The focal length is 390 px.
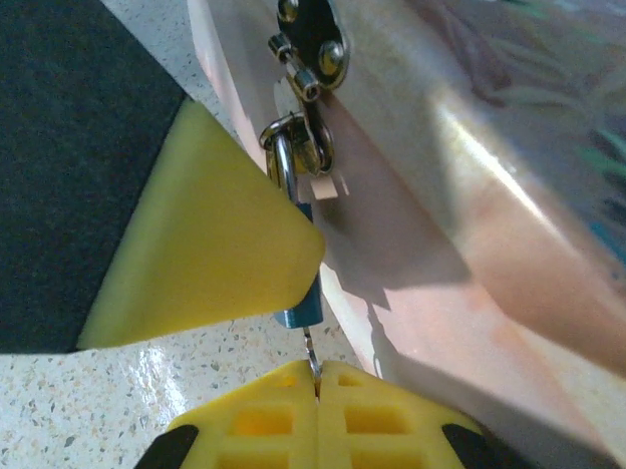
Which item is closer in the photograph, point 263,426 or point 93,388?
point 263,426

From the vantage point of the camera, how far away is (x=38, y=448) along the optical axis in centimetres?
17.4

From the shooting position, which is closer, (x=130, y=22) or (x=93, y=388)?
(x=93, y=388)

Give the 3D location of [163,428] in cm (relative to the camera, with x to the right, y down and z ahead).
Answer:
(-6.5, 8.4, 16.8)

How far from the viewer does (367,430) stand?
0.072 m

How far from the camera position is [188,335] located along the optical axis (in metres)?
0.183

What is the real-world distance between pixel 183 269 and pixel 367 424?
0.046m

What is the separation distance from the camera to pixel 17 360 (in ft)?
0.635

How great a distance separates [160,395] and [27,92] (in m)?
0.163

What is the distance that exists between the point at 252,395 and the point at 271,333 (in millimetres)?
103

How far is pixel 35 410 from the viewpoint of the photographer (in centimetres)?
18.1

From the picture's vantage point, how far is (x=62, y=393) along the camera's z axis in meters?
0.182

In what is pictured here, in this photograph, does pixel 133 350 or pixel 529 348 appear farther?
pixel 133 350

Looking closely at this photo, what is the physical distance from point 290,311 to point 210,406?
0.073ft

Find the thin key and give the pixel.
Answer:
[311, 354]

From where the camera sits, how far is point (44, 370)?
0.619ft

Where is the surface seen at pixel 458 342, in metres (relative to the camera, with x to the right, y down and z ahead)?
(0.025, 0.018, 0.066)

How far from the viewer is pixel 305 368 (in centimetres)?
8.5
